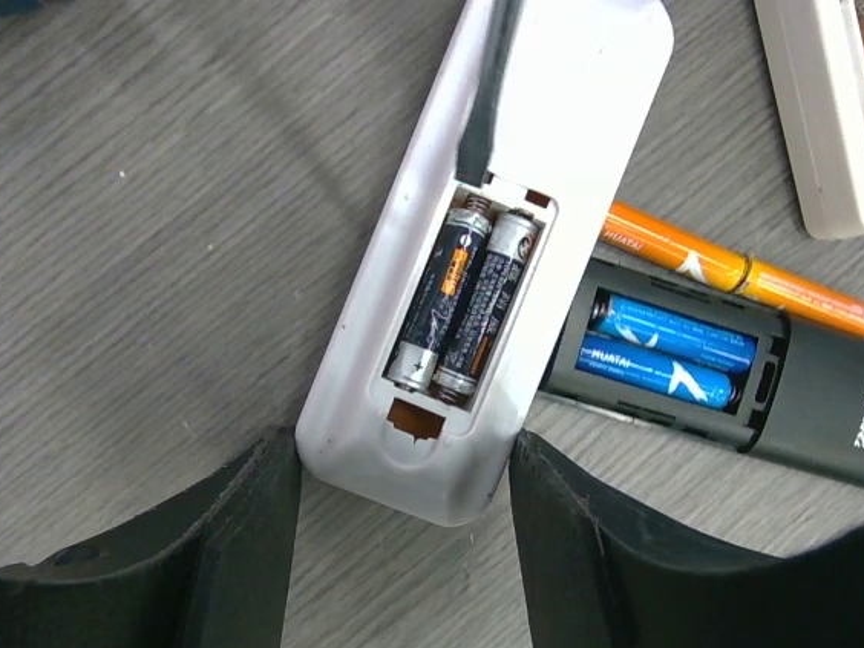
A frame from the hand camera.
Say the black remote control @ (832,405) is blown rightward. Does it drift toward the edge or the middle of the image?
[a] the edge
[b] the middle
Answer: [a] the edge
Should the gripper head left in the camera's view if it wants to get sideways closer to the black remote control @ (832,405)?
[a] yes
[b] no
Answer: [b] no
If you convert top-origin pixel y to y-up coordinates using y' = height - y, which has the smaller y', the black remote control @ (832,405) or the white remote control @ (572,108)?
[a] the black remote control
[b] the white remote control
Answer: [a] the black remote control
